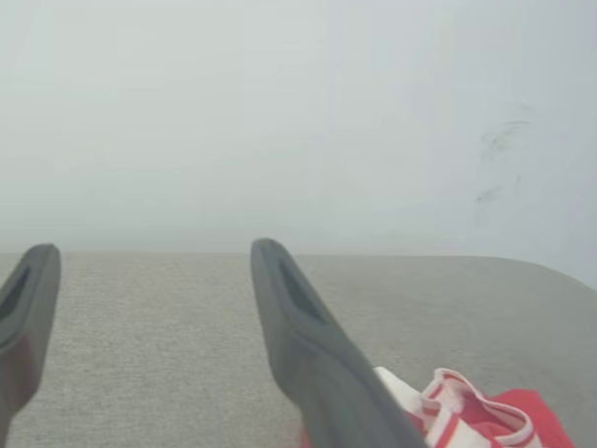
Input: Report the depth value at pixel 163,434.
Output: approx. 26.6 cm
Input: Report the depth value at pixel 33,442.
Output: approx. 23.3 cm
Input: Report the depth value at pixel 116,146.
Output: approx. 56.1 cm
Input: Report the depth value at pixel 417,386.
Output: approx. 37.3 cm
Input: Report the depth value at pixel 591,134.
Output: approx. 93.5 cm
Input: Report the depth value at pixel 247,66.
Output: approx. 59.7 cm
